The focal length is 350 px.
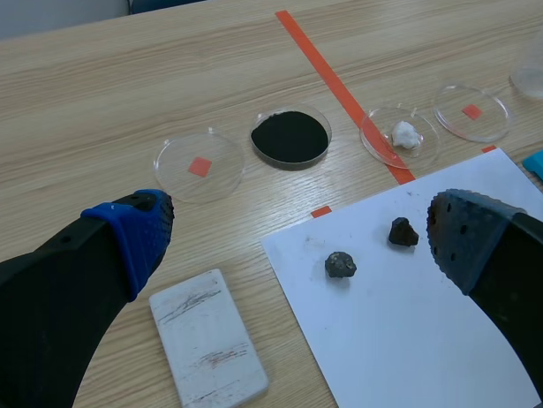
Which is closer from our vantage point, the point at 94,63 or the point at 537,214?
the point at 537,214

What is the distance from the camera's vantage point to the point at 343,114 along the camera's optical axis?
406 millimetres

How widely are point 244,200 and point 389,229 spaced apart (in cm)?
14.2

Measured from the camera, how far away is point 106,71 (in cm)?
42.4

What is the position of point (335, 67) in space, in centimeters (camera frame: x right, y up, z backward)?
(8.3, 17.6, -44.9)

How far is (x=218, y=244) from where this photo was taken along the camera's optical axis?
1.027ft

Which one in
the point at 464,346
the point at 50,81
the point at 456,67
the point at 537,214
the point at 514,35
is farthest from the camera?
the point at 514,35

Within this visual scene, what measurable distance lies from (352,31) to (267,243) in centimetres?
35.1

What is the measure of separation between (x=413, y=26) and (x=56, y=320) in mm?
576

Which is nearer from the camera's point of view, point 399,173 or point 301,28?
point 399,173

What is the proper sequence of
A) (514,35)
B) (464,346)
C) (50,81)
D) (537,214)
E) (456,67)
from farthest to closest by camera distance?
(514,35)
(456,67)
(50,81)
(537,214)
(464,346)

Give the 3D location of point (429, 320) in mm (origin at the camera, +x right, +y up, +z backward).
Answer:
(132, -97, -286)

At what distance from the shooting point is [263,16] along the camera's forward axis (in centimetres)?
50.0

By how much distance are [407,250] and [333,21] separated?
35.7 cm

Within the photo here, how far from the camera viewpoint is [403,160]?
374 millimetres

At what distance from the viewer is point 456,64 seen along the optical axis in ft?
1.527

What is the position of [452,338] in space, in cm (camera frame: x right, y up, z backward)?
(14.8, -11.0, -28.0)

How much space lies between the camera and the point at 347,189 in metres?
0.351

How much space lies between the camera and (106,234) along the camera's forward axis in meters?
0.086

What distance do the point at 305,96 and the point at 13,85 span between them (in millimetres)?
343

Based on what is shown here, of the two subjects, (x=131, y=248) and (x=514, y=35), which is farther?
(x=514, y=35)

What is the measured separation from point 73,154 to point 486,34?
1.871 feet

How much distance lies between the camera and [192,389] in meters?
0.240
